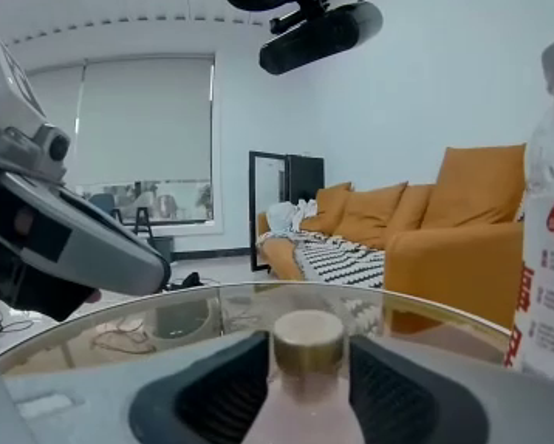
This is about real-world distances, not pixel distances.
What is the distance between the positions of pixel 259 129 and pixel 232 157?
1.630 feet

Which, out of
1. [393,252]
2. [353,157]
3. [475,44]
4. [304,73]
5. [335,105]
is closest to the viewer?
[393,252]

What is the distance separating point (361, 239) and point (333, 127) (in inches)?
51.60

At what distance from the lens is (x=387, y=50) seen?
3.979ft

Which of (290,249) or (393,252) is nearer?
(393,252)

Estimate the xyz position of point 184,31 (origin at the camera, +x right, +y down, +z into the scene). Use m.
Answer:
(-1.263, -2.457, 2.473)

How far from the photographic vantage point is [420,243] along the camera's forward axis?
36.5 cm

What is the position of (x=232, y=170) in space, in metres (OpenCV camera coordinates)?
(-0.553, -0.633, 2.862)

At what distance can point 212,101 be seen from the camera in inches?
109.70

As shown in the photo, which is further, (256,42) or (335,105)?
(256,42)

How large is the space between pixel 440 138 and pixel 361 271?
80.1 centimetres

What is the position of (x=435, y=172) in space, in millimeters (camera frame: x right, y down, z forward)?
(786, -250, 991)

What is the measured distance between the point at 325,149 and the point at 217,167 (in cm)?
135.4

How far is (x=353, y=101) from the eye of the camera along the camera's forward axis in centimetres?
168.3

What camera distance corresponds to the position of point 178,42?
2513 millimetres

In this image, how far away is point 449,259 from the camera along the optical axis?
36.1 centimetres

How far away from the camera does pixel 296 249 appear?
1.234 m

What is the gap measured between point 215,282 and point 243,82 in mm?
2474

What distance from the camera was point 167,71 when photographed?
269.4cm

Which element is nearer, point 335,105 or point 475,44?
point 475,44

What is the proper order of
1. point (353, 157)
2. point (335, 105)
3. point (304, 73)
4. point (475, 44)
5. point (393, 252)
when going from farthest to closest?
point (304, 73) → point (335, 105) → point (353, 157) → point (475, 44) → point (393, 252)

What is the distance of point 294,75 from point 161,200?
244.4 cm

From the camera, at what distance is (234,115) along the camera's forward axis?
110.80 inches
